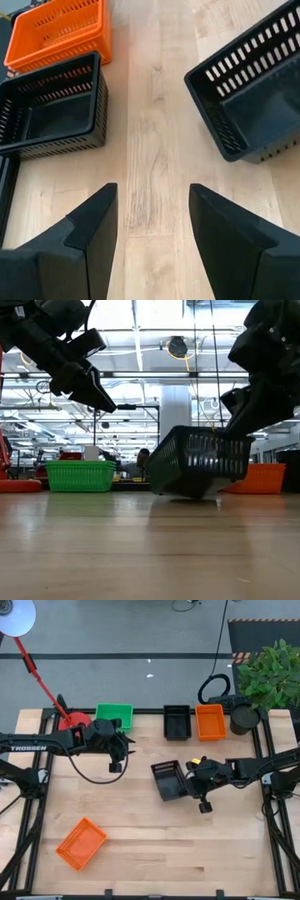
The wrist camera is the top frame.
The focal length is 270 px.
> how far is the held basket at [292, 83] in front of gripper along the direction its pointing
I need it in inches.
That'd be 7.3 in.
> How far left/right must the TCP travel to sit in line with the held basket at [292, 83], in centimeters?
Maybe 15.8 cm right.
